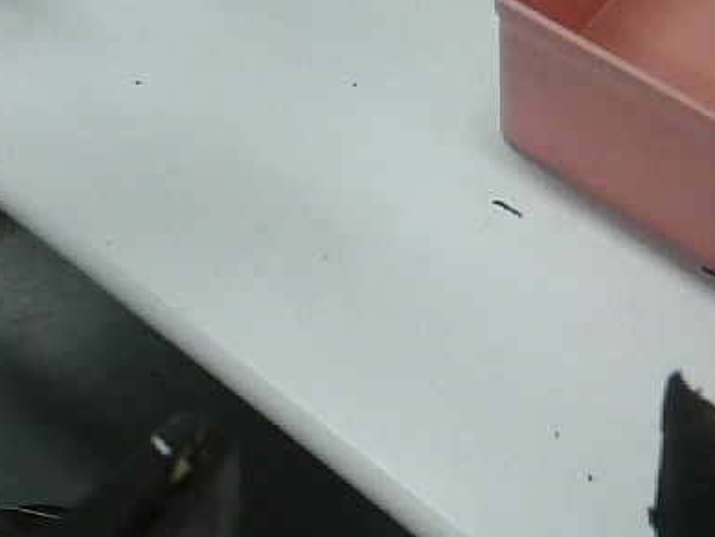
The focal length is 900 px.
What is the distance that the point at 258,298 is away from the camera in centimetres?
40.0

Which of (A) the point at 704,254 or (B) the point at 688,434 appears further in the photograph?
(A) the point at 704,254

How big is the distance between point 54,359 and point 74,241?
0.87 meters

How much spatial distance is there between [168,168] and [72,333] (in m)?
0.88

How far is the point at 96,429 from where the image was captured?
46.96 inches

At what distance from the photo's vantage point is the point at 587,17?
449mm

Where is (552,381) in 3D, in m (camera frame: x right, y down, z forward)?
(0.082, 0.047, 0.378)

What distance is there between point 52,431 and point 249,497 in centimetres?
26.8

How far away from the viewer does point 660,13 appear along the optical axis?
457 mm

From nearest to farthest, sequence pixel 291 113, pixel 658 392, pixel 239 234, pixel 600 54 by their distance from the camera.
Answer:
pixel 600 54 → pixel 658 392 → pixel 239 234 → pixel 291 113

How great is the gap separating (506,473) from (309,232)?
13.7 centimetres

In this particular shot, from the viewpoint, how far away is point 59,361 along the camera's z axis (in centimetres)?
123.6

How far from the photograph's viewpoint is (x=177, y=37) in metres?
0.47

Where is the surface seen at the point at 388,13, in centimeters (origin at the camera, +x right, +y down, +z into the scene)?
(1.6, -13.4, 47.0)

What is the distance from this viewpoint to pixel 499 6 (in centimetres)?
34.5

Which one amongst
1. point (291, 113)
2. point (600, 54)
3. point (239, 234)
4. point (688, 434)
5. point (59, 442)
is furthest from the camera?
point (59, 442)

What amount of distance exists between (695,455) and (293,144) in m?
0.35

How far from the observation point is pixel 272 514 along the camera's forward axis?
113.5 centimetres

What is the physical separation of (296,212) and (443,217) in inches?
2.67

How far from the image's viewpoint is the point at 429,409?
1.230ft

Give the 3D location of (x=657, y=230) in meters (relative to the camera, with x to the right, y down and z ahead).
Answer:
(0.135, -0.017, 0.399)

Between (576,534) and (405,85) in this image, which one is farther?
(405,85)

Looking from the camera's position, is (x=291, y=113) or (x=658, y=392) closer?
(x=658, y=392)
